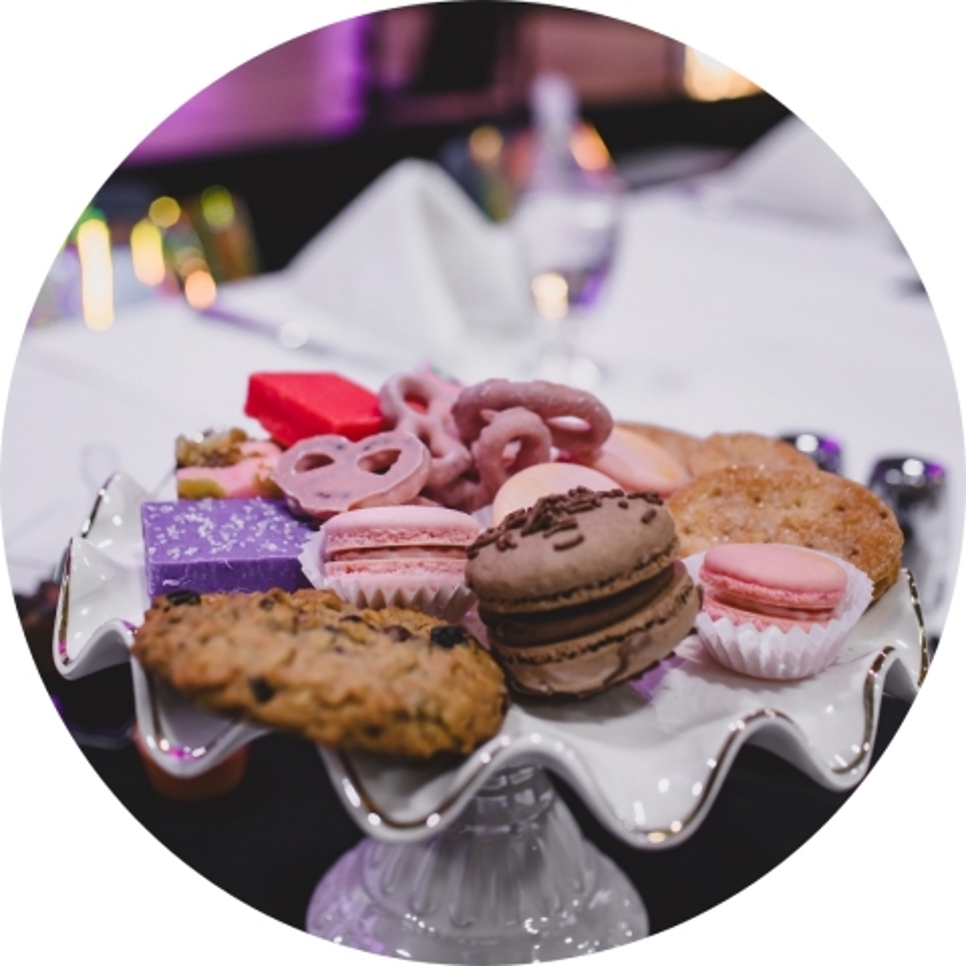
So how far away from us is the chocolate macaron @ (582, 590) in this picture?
45.2 cm
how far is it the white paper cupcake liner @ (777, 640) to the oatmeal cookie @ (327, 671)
12.3 cm
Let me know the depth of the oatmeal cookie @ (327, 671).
42.7 cm
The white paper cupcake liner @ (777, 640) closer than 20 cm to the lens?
No
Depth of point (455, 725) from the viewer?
42.9 cm
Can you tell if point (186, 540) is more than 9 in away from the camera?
Yes
